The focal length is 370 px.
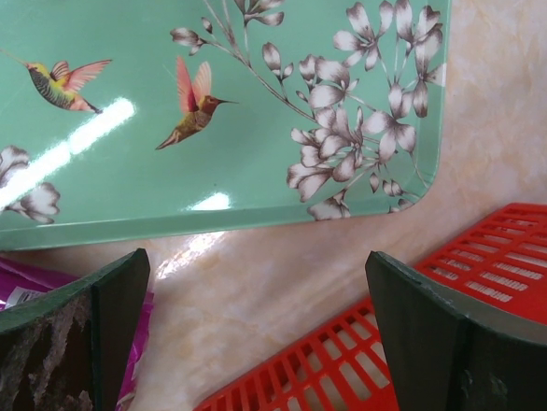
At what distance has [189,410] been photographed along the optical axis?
1.081ft

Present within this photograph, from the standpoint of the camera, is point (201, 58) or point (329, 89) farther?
point (329, 89)

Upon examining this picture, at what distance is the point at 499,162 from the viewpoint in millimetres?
369

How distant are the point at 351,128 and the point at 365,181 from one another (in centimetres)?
4.9

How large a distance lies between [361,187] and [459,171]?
0.355 feet

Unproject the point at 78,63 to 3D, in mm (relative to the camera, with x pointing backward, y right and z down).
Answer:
(-246, -133, -97)

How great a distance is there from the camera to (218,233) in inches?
11.94

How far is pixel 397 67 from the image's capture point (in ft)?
1.025

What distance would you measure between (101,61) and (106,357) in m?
0.214

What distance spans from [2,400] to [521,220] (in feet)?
1.275

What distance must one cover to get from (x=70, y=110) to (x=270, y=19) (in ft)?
0.522

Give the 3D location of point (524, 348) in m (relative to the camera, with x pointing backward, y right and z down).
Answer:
(-0.062, 0.042, 0.024)

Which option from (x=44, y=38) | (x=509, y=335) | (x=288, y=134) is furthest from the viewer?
(x=288, y=134)

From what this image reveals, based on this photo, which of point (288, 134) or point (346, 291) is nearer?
point (288, 134)

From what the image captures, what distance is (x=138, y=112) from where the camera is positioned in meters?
0.263

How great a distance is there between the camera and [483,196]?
37.2 centimetres

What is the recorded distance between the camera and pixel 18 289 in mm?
218

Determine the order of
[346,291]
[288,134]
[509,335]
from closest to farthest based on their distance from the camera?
[509,335] → [288,134] → [346,291]

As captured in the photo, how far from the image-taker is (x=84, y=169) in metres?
0.261

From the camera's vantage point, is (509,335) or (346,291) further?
(346,291)

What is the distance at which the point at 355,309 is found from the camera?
0.337 m

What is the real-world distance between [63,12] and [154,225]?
0.156 meters

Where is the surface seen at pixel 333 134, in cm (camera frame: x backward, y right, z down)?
(-30.9, 5.0, -6.0)
